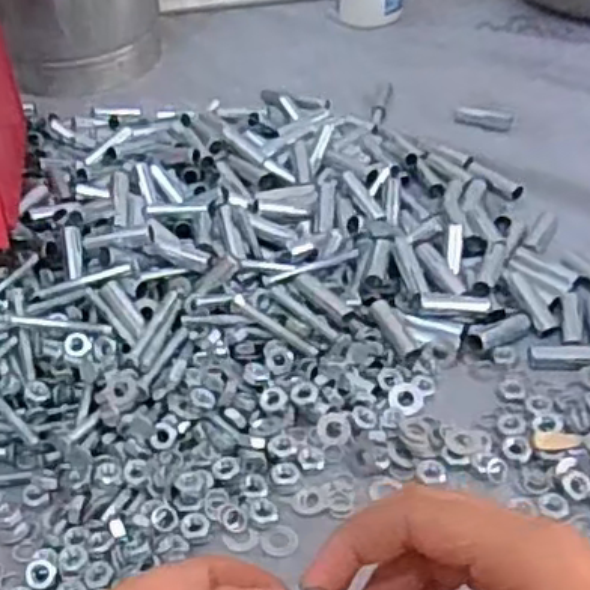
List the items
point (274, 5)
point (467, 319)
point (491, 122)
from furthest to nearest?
point (274, 5) > point (491, 122) > point (467, 319)

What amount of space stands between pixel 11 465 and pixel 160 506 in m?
0.082

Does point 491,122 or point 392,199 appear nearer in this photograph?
point 392,199

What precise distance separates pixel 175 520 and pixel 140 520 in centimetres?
1.6

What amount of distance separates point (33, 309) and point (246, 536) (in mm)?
171

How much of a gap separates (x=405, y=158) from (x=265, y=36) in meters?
0.266

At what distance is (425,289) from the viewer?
19.77 inches

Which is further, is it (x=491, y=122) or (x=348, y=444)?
(x=491, y=122)

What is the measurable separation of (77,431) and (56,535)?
2.18 inches

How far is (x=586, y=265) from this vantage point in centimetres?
53.9

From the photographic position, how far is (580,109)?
68.9cm

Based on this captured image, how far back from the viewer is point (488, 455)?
429mm

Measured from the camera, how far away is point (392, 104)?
70.4 cm

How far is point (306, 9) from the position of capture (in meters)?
0.862

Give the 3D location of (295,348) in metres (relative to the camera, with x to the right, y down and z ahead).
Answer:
(0.000, 0.028, 0.468)

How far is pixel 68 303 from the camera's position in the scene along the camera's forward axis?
472mm

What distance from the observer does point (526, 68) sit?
0.743 meters

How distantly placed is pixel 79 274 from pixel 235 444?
13.3 cm

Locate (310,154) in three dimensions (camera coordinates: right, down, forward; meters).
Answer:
(0.009, -0.093, 0.614)

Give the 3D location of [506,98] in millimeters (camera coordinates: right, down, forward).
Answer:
(154, -144, 705)

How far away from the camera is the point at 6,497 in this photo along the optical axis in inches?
16.17

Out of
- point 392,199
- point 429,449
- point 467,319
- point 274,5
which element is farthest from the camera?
point 274,5

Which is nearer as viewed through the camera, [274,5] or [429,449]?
[429,449]
